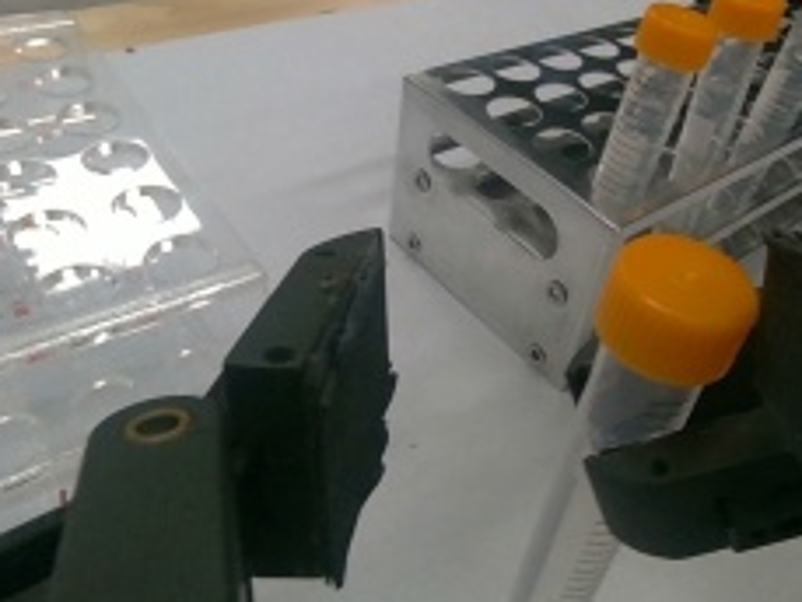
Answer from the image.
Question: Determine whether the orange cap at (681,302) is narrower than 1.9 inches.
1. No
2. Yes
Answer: 2

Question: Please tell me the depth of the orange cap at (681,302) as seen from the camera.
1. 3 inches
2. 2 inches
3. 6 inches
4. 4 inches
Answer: 4

